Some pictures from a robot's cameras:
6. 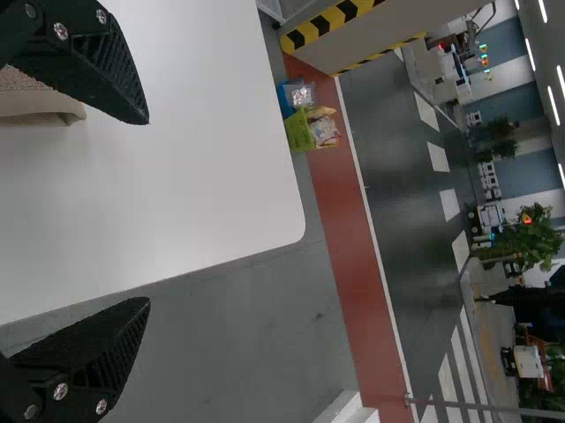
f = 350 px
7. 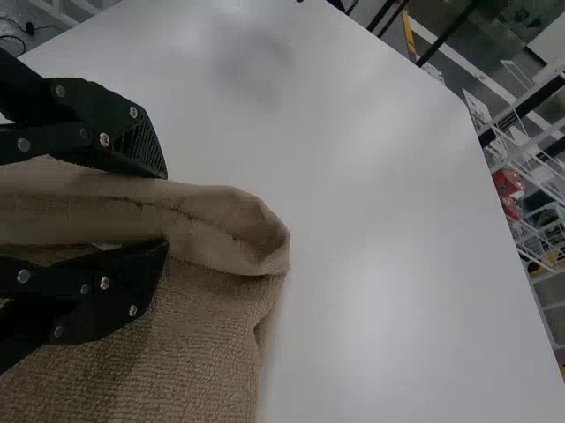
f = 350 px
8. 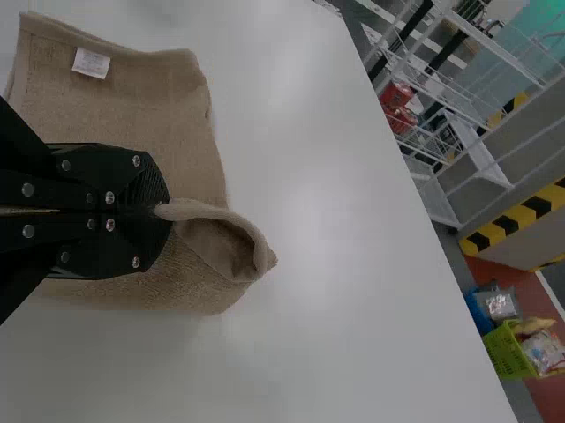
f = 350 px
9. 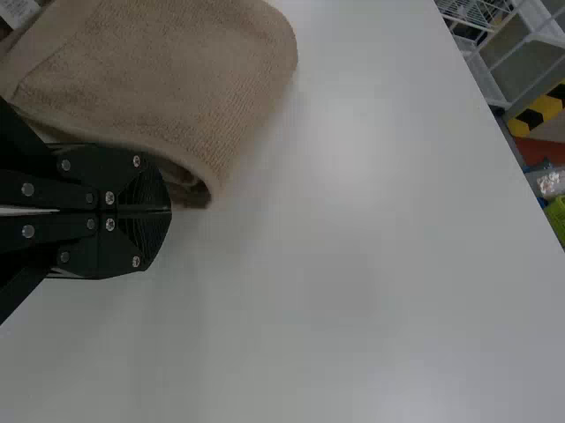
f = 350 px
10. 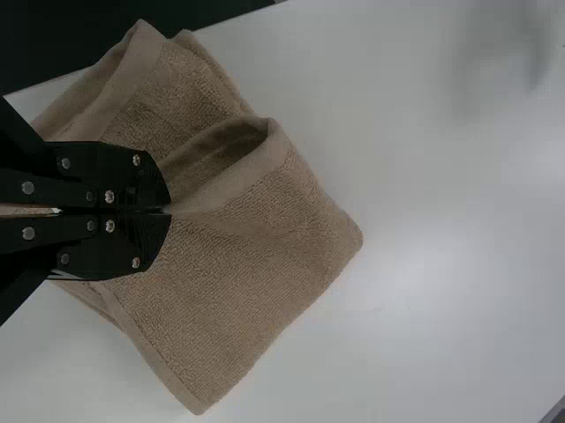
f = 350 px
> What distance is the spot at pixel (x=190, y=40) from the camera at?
Roughly 0.8 feet
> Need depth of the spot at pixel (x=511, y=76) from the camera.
Roughly 1.3 feet
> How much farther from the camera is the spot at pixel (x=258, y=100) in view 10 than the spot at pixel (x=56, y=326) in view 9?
0.3 feet
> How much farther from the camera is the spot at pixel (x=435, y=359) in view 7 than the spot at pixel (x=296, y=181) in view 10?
0.2 feet
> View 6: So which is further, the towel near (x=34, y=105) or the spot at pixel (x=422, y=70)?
The spot at pixel (x=422, y=70)
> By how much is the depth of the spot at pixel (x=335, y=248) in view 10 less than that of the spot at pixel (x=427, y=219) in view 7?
0.5 feet
